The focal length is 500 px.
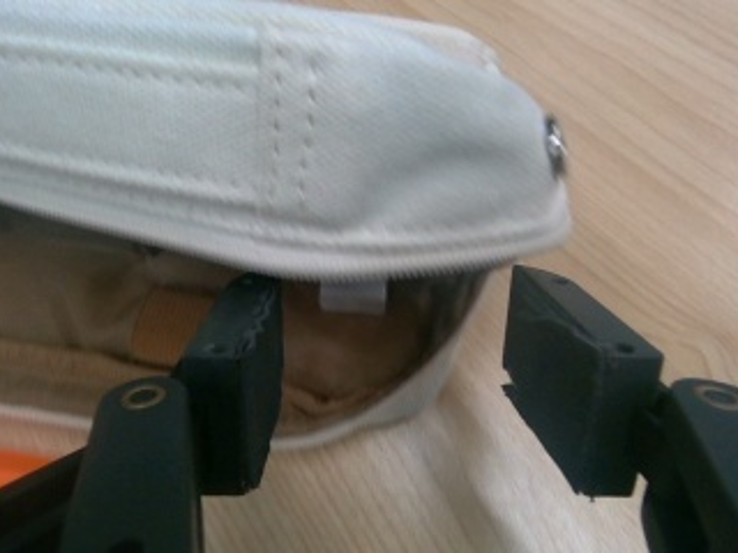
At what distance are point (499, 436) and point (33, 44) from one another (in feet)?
0.421

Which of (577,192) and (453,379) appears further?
(577,192)

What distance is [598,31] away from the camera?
198 millimetres

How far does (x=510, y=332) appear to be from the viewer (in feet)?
0.318

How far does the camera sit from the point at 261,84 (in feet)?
0.221

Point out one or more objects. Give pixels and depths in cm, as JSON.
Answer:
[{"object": "lid", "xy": [211, 114], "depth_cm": 7.0}]

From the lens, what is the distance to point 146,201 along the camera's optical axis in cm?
7.9

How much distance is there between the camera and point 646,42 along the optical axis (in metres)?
0.196

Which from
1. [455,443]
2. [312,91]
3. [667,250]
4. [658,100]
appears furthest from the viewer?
[658,100]

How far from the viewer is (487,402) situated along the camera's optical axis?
0.136 meters

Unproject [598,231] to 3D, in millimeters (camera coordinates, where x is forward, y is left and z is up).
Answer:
(159, -72, 14)

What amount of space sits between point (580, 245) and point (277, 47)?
0.122 metres

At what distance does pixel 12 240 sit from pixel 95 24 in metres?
0.109

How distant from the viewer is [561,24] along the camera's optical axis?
0.200 m

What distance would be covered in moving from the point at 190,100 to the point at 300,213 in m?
0.022

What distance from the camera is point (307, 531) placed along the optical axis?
0.122 meters

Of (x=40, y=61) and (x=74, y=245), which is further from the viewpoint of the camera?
(x=74, y=245)

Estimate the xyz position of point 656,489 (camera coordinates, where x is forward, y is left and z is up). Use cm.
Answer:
(6.8, -3.8, -2.8)
